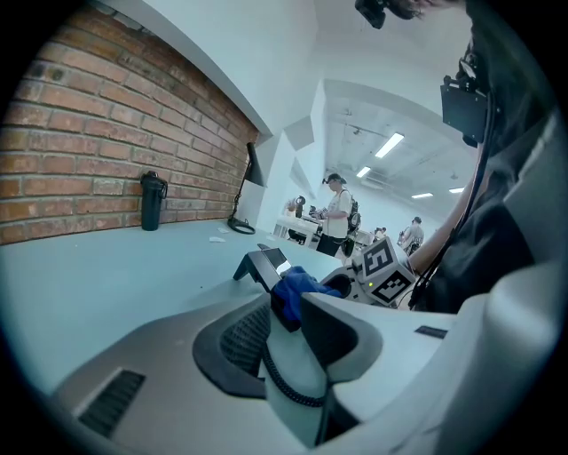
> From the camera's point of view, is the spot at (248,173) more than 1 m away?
No.
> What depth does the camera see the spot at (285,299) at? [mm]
243 mm or so.
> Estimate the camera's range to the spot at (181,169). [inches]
Approximately 19 in.
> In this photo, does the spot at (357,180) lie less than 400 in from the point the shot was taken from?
Yes.
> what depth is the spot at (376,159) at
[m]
Roughly 3.42 m from the viewpoint.
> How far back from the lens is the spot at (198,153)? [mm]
Somewhere near 526 mm.
